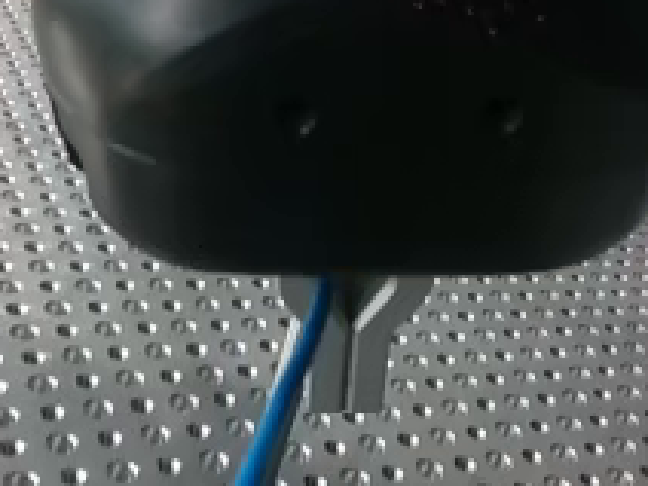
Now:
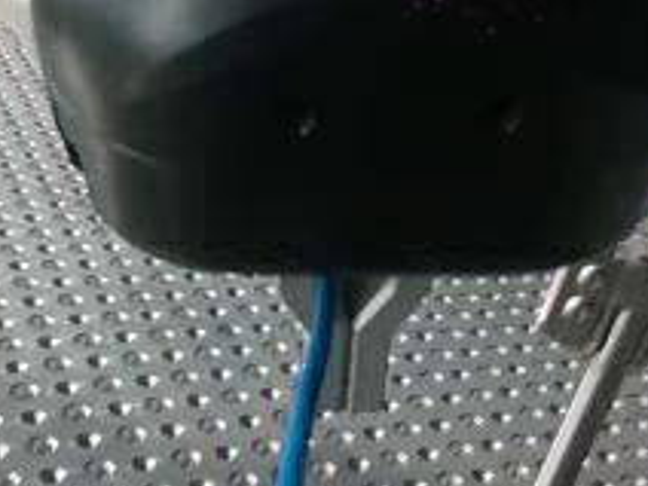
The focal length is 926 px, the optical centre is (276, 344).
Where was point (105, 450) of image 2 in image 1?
out of view
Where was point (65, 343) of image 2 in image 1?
out of view
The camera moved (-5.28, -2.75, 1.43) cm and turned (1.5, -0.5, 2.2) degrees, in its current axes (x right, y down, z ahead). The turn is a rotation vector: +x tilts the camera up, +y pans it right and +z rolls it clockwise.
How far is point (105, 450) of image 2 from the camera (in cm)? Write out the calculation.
Same point in image 1: out of view, so can't triangulate
Estimated depth ~ 29.2 cm
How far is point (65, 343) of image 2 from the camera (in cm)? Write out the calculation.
Same point in image 1: out of view, so can't triangulate
Estimated depth ~ 33.8 cm
